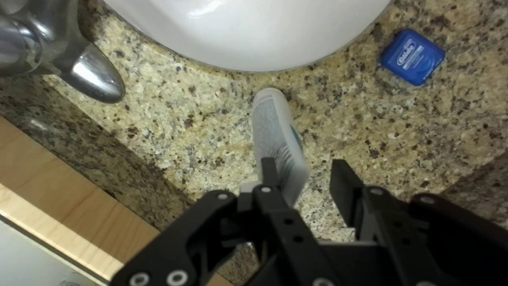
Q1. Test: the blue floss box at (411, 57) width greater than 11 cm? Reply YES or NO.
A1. NO

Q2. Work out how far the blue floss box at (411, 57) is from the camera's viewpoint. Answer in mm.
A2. It's 284 mm away.

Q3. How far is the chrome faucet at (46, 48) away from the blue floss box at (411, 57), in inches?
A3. About 13.2 in, straight-line.

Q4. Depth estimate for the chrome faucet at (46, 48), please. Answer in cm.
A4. 25.2 cm from the camera.

